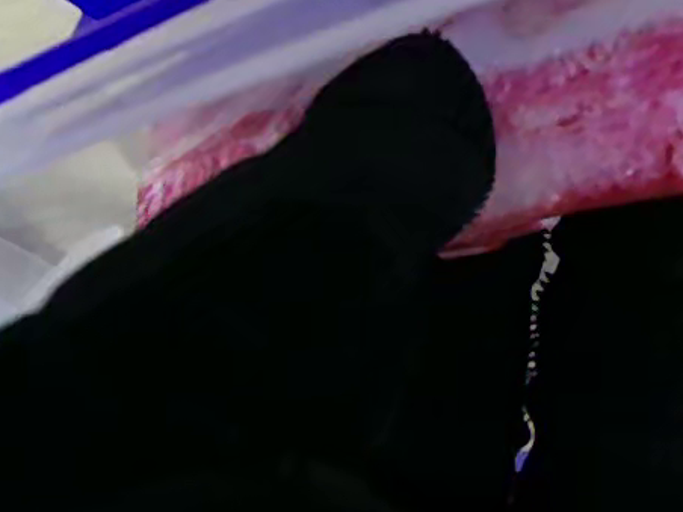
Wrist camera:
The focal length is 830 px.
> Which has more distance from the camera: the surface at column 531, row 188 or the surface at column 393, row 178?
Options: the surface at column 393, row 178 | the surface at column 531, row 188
the surface at column 531, row 188
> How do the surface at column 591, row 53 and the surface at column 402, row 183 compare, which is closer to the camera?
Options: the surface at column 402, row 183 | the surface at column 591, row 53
the surface at column 402, row 183
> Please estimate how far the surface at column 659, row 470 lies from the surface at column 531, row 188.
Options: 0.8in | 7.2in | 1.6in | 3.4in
1.6in
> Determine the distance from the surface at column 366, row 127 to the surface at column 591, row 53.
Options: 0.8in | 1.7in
1.7in
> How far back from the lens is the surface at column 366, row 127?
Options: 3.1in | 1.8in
3.1in
